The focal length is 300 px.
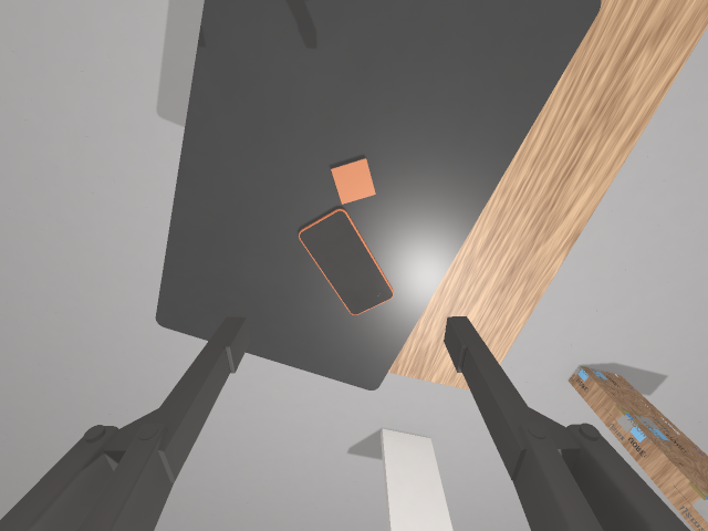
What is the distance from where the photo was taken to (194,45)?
971mm

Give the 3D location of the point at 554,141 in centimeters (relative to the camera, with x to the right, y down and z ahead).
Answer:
(24.7, -15.3, 37.0)

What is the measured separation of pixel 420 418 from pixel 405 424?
0.094m

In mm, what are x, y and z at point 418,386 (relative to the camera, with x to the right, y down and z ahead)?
(337, 630, 1563)

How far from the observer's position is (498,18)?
0.321 metres

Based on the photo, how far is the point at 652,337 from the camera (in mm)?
1425

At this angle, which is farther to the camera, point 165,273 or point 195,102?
point 165,273

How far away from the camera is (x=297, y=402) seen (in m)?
1.616

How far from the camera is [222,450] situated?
70.24 inches

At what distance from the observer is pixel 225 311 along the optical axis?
0.475m

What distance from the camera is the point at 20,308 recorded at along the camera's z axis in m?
1.386

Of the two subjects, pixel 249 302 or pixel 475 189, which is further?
pixel 249 302

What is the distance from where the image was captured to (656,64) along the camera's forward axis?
337 millimetres

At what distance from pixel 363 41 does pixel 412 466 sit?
1777mm

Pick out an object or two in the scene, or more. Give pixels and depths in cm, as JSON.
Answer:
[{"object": "tile", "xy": [353, 180], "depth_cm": 38.3}, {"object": "phone", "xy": [346, 261], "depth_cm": 42.9}]

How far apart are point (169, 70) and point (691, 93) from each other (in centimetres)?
175.3

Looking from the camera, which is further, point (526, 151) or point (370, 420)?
point (370, 420)

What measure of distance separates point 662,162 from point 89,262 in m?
2.305
